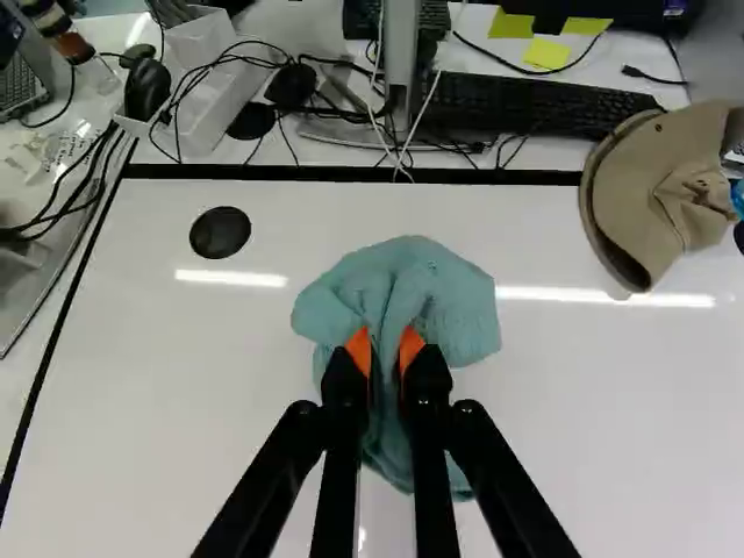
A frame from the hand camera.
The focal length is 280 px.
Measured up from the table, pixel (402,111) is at 5 cm.
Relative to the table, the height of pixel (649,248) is 3 cm.
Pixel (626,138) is 4 cm above the table.
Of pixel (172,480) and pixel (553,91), pixel (172,480) is lower.
